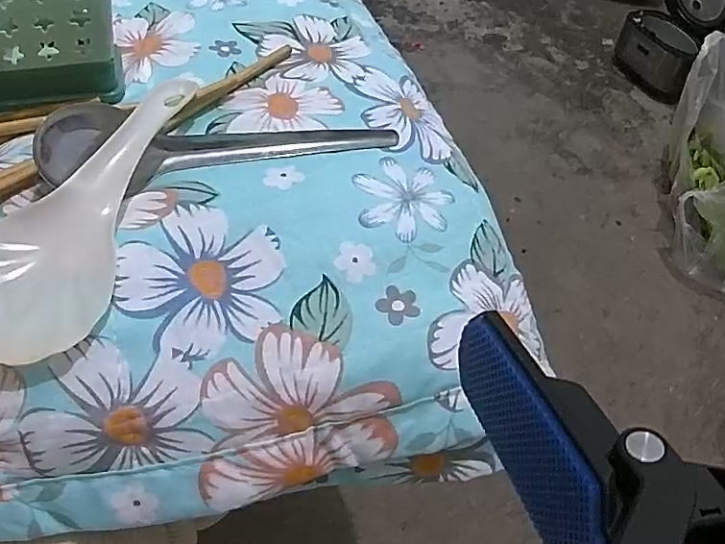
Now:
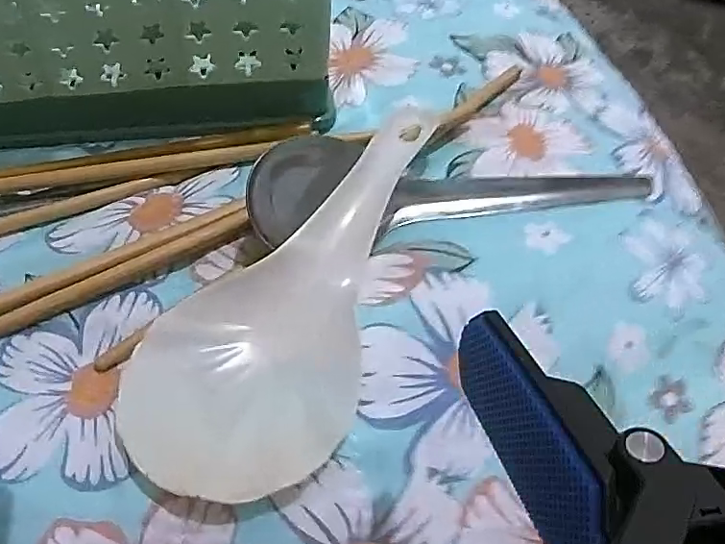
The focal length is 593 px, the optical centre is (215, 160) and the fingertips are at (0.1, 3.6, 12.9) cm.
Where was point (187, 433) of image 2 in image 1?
out of view
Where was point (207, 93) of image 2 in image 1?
[18, 76]
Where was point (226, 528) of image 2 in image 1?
[18, 392]
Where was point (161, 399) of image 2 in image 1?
out of view
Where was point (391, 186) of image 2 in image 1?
[148, 140]
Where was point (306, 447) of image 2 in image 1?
[71, 329]
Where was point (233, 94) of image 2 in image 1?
[38, 76]
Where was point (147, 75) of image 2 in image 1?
out of view
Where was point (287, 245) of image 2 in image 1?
[63, 186]
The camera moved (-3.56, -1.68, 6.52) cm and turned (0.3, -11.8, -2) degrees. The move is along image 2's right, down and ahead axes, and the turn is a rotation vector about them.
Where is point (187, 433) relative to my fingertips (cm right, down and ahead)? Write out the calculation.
Same point in image 1: out of view, so can't triangulate
Estimated depth: about 14.9 cm
Right of the camera: about -0.8 cm
Down from the camera: about 7.4 cm
From the fingertips = (right, down, depth) - fingertips = (-0.8, 7.4, 14.9) - (0.1, 3.6, 12.9) = (-0.9, 3.8, 2.0) cm
Between the fingers? no
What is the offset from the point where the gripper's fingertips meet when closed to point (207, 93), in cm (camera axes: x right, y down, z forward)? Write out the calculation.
Same point in image 1: (18, 76)
Lens distortion: too large to triangulate
Estimated depth: about 24.9 cm
Right of the camera = (x - centre x) * depth / focal length = (207 - 215) * 24.9 / 593 = -0.3 cm
Down from the camera = (y - centre y) * depth / focal length = (93 - 160) * 24.9 / 593 = -2.8 cm
From the fingertips = (right, down, depth) - fingertips = (-0.3, -2.8, 24.9) - (0.1, 3.6, 12.9) = (-0.4, -6.4, 12.0) cm
Between the fingers? no
